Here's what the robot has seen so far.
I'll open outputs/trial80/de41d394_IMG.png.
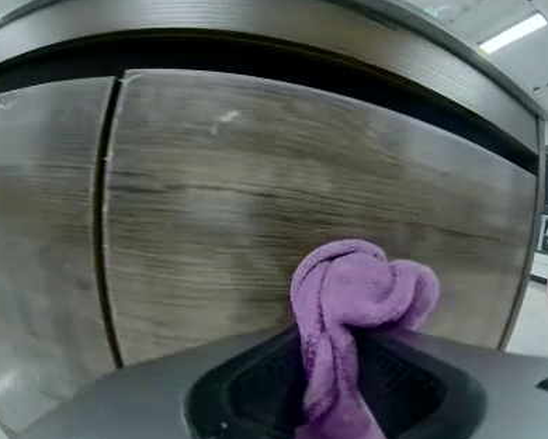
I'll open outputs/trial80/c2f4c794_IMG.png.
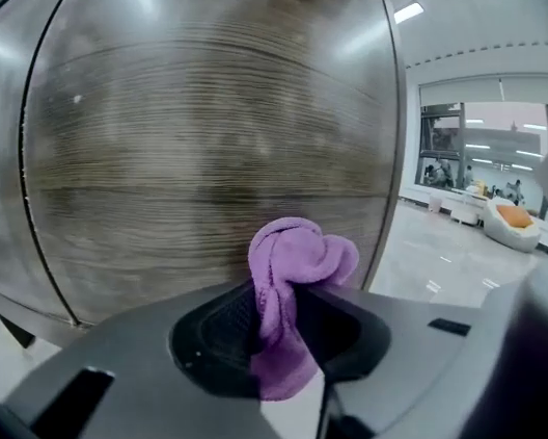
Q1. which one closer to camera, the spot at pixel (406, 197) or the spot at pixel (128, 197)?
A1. The spot at pixel (128, 197).

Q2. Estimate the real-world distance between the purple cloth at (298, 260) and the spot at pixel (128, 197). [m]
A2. 0.11 m.

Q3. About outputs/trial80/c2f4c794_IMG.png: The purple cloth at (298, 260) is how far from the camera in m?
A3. 0.09 m.

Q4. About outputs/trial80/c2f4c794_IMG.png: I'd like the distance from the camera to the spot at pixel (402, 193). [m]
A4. 2.74 m.

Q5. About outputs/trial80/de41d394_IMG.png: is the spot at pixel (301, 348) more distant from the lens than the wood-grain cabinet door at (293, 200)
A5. No.

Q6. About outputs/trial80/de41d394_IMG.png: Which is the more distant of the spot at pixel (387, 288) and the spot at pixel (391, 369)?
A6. The spot at pixel (387, 288).

